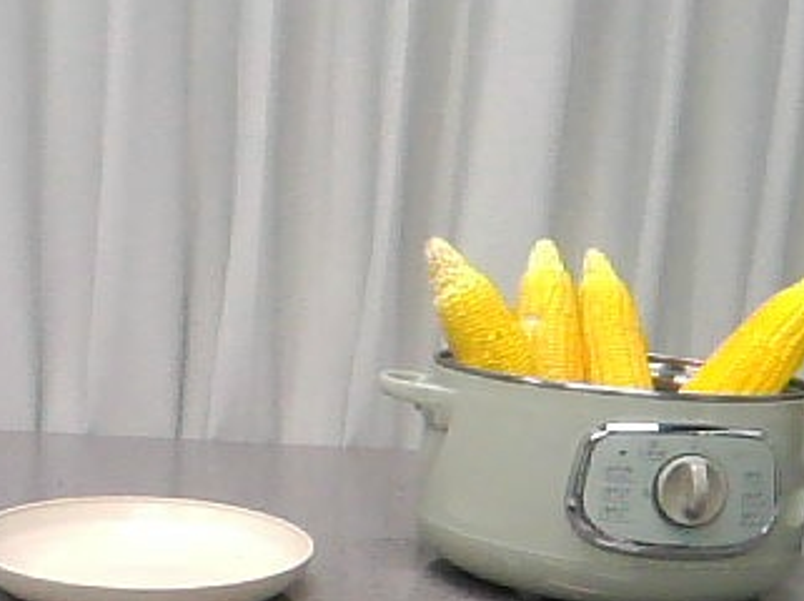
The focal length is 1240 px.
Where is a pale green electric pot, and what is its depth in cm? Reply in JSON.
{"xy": [652, 499], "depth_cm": 66.7}
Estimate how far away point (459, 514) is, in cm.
72.6
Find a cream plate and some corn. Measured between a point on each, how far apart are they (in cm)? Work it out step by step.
Cream plate: at (113, 559), depth: about 72.0 cm
Corn: at (765, 354), depth: about 76.0 cm
Gap in the image plane: about 40.8 cm
Depth gap = 76.0 - 72.0 = 4.0 cm
Total distance = sqrt(gap in the image plane^2 + depth gap^2) = sqrt(40.8^2 + 4.0^2) = 41.0 cm
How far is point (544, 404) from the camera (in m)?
0.684
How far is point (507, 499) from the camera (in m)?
0.700
